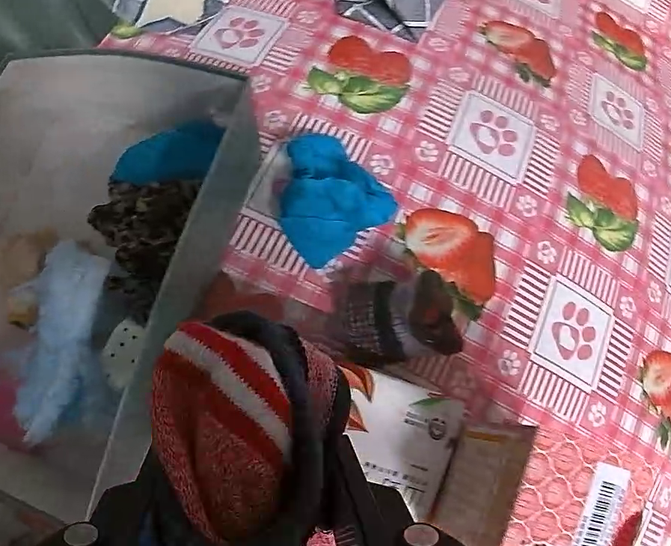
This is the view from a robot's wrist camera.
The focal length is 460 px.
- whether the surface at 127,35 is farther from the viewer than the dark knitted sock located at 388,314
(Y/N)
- Y
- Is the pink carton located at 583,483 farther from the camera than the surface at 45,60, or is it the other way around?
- The surface at 45,60 is farther.
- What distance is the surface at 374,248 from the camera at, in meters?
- 0.337 m.
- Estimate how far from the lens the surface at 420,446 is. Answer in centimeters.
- 24.1 cm, roughly.
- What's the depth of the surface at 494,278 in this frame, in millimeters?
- Somewhere near 339 mm.
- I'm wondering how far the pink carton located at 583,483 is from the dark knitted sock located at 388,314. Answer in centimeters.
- That's roughly 15.3 cm.
